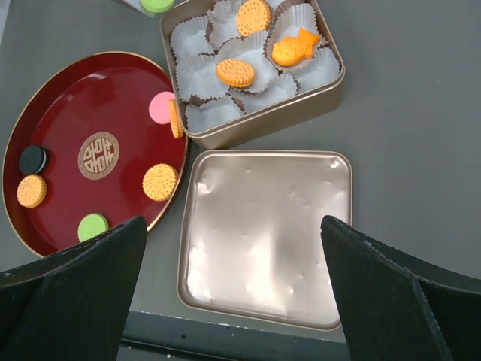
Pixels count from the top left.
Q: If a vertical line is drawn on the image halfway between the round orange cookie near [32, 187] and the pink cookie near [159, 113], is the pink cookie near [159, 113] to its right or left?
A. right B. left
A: A. right
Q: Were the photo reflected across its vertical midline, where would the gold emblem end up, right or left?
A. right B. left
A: A. right
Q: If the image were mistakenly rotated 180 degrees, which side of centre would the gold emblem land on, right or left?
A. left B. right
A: B. right
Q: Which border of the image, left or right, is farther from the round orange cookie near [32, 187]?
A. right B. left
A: A. right
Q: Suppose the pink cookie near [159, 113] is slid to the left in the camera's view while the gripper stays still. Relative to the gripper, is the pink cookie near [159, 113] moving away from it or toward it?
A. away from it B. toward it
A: A. away from it
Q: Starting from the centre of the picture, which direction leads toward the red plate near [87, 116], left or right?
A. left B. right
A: A. left
